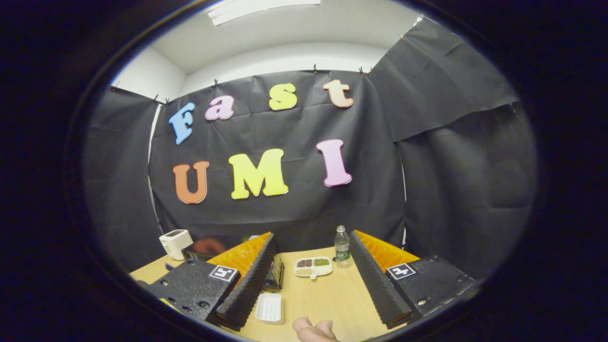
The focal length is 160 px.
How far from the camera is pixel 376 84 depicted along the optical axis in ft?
2.95

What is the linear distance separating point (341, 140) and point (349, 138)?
48 millimetres

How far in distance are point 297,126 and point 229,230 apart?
0.85 m

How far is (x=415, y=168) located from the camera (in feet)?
2.37

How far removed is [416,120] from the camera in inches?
25.14

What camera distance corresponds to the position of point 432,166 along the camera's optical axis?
0.59 metres

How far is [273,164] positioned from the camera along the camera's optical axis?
888mm

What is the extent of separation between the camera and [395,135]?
849mm

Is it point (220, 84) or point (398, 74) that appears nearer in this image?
point (398, 74)

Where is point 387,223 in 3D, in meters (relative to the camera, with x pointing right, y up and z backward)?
(0.515, -0.352, -0.839)

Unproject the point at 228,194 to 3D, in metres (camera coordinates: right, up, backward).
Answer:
(-0.467, -0.141, -0.833)

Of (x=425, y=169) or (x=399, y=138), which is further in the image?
(x=399, y=138)

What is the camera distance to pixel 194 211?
74.1 centimetres

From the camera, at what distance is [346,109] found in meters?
0.93

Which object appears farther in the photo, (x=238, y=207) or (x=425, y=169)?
(x=238, y=207)

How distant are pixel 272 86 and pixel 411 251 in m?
1.62

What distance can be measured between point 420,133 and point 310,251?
926 mm

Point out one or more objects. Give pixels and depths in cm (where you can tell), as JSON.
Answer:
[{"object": "divided dish", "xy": [313, 267], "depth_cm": 53.1}, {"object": "white tray", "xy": [270, 308]}, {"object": "oven", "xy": [275, 276], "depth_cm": 40.0}]
